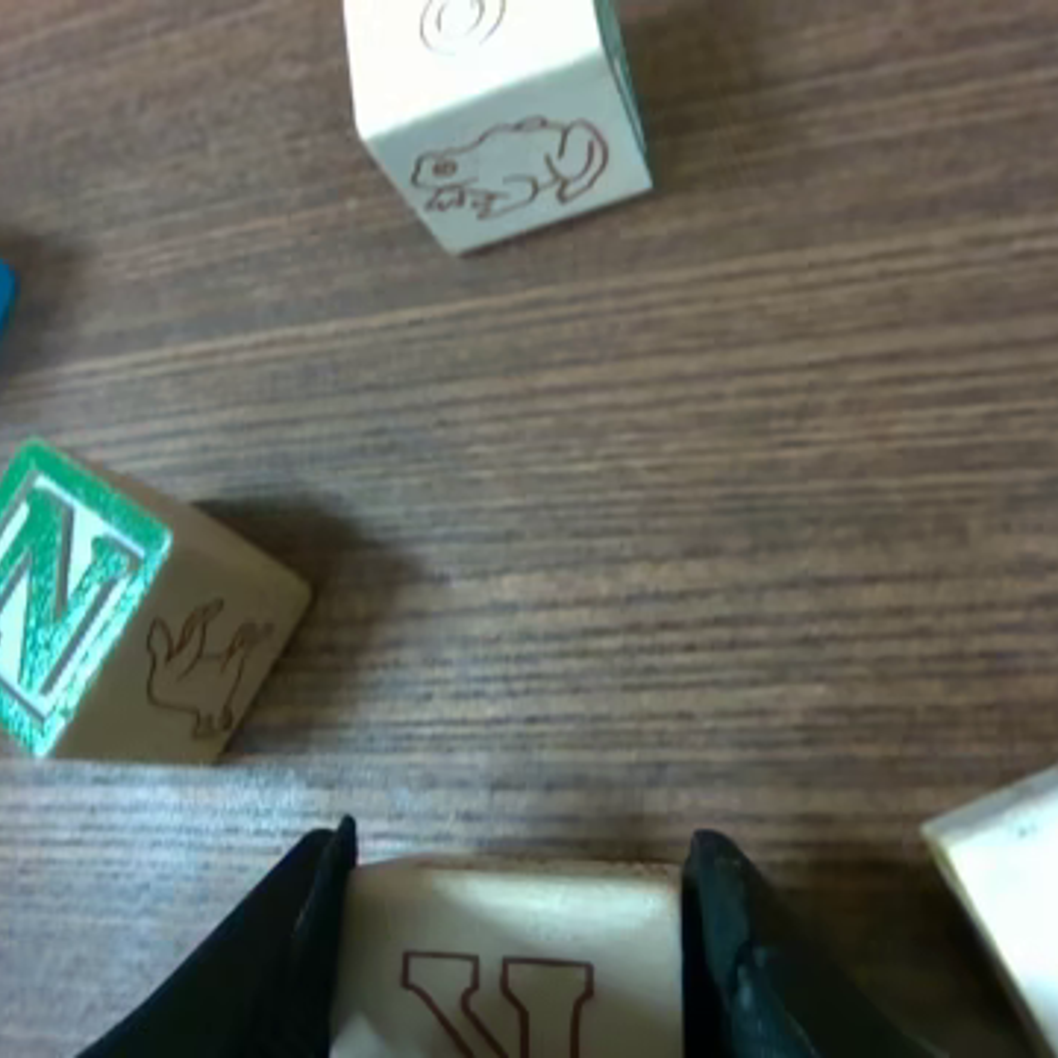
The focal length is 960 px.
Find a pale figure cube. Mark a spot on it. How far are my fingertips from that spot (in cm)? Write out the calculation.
Where the fingertips would meet: at (514, 877), depth ~ 9.5 cm
Pale figure cube: at (489, 77), depth ~ 10.7 cm
Forward = object depth - fingertip depth = 10.7 - 9.5 = 1.2 cm
Right of the fingertips ~ -0.3 cm
Down from the fingertips ~ -8.6 cm
Straight-line distance = sqrt(forward**2 + right**2 + down**2) = sqrt(1.2**2 + (-0.3)**2 + (-8.6)**2) = 8.7 cm
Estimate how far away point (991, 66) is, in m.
0.119
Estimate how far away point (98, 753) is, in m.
0.110
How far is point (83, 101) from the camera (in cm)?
17.7
